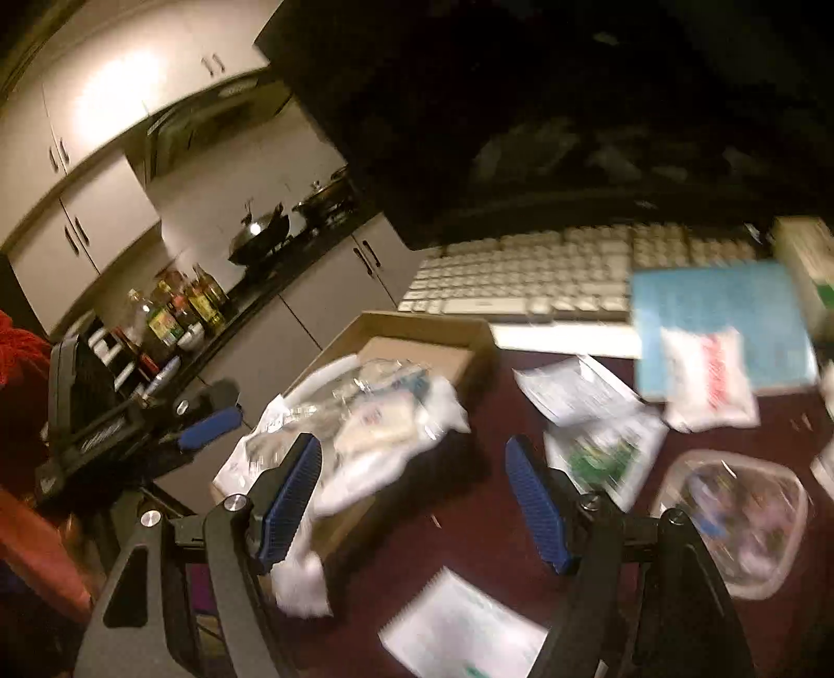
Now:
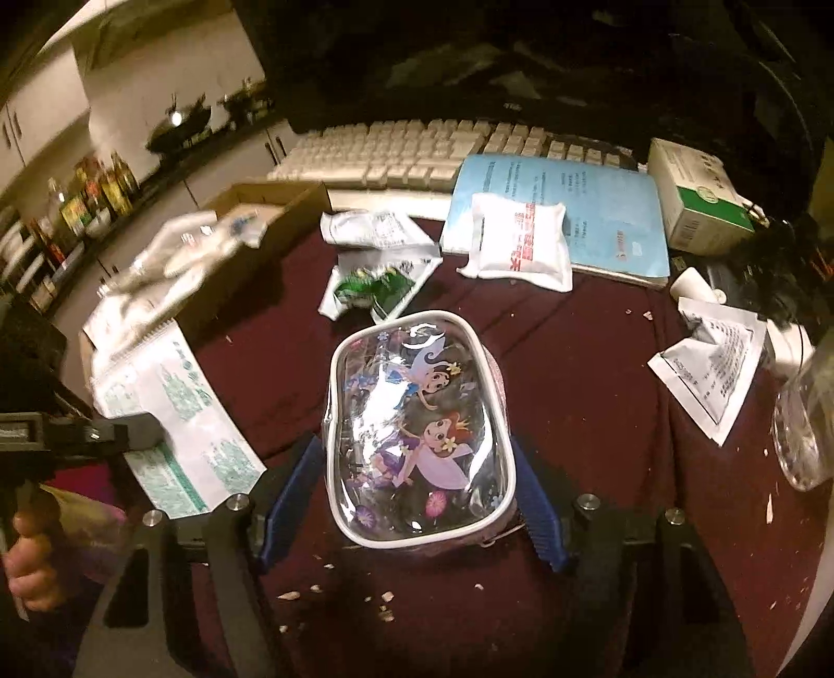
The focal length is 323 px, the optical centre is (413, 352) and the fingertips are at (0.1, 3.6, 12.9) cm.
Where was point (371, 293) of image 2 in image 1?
[609, 474]
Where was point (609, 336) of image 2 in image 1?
[786, 458]
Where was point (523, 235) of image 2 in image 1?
[712, 371]
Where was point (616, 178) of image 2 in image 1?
[762, 280]
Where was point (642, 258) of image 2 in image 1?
[798, 366]
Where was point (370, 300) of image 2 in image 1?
[609, 481]
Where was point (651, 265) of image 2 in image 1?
[805, 371]
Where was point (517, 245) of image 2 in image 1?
[710, 384]
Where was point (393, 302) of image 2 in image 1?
[627, 477]
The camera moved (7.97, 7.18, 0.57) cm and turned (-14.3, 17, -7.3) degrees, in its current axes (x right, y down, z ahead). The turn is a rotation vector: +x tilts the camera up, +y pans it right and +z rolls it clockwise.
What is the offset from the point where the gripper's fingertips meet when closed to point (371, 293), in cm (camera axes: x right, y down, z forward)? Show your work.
Match in image 1: (609, 474)
Lens distortion: too large to triangulate
Depth ≈ 18.6 cm
Right of the camera = (x − centre x) × depth / focal length = (371 − 413) × 18.6 / 323 = -2.4 cm
Down from the camera = (y − centre y) × depth / focal length = (293 − 352) × 18.6 / 323 = -3.4 cm
Offset = (right, down, depth) − fingertips = (-2.4, -3.4, 18.6) − (0.1, 3.6, 12.9) = (-2.5, -7.0, 5.7) cm
Would closing now pinch that exact spot? no
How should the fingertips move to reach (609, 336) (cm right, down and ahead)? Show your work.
Match in image 1: (786, 458)
Lens distortion: too large to triangulate
Depth ≈ 16.0 cm
Right of the camera ≈ 11.2 cm
Down from the camera ≈ -0.9 cm
Offset = (right, down, depth) − fingertips = (11.2, -0.9, 16.0) − (0.1, 3.6, 12.9) = (11.1, -4.5, 3.1) cm
Would closing now pinch that exact spot? no
